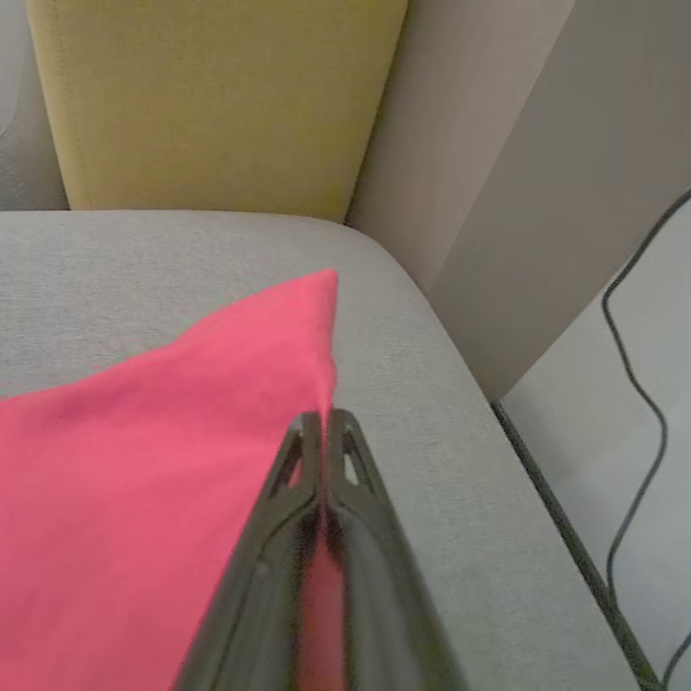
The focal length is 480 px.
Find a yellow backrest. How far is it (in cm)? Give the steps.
Position in the image: (219, 96)
Opposite edges: (47, 111), (378, 111)
Span in pixels = 378 - 47 = 331 px
Actual span ~ 31.0 cm
Depth = focal length * actual span / span in pixels = 480 * 31.0 / 331 = 45.0 cm
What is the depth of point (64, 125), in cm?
41.8
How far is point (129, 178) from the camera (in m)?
0.464
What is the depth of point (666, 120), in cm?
39.9
